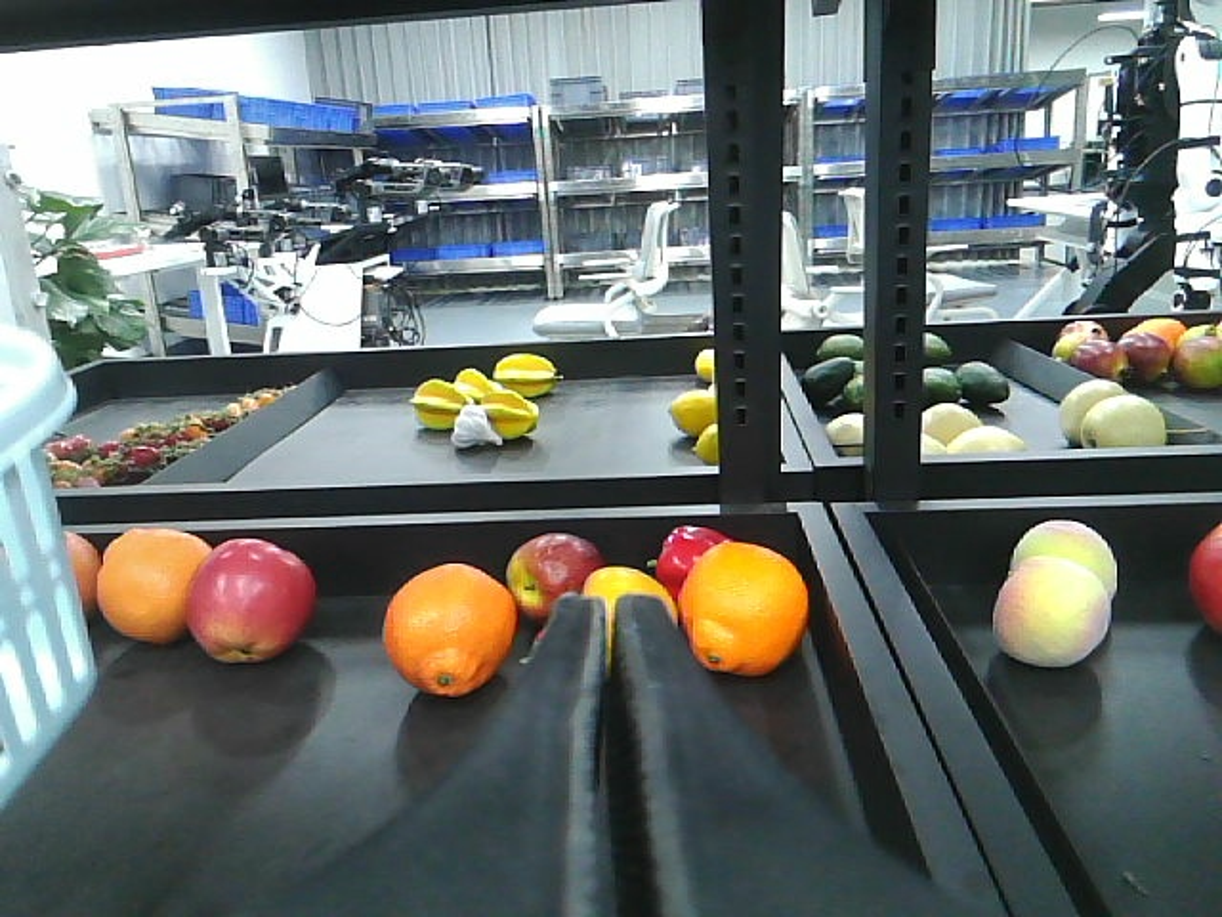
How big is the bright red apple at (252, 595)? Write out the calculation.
Physical size ≈ 9.3 cm
Opposite edges: (252, 539), (252, 661)
Size in pixels = 661 - 539 = 122 px
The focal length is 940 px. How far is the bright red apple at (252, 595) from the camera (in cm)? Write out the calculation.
Depth = focal length × physical size / size in pixels = 940 × 9.3 / 122 = 71.7 cm
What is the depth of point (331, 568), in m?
0.85
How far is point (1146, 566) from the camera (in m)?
0.78
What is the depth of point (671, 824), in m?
0.07
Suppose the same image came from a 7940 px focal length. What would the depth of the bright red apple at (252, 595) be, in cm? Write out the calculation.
Depth = focal length × physical size / size in pixels = 7940 × 9.3 / 122 = 605.3 cm
